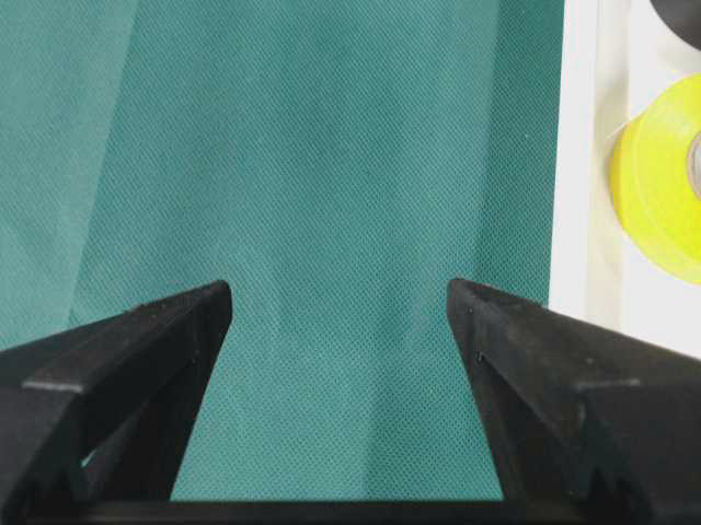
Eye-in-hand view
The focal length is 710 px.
- If you measured straight from pixel (543, 311) to pixel (181, 143) with a ruler, what would you get? Answer in millimetres.
= 161
- Along the viewing direction, how far away is pixel (543, 311)? Answer in millimetres.
= 122
- How far does pixel (237, 175) sit from pixel (633, 92)? Answer in millimetres.
= 150
- Camera distance of pixel (639, 301)? Answer in millimetres.
= 251
- Is pixel (633, 92) nearer than 620 mm to the camera or not? Write 1 for yes and 0 for no.
= 1
- how far between pixel (639, 301) and pixel (382, 32)
Answer in millimetres.
= 134
- Guess how far pixel (181, 143) is from the lens. Answer in millimetres.
= 245
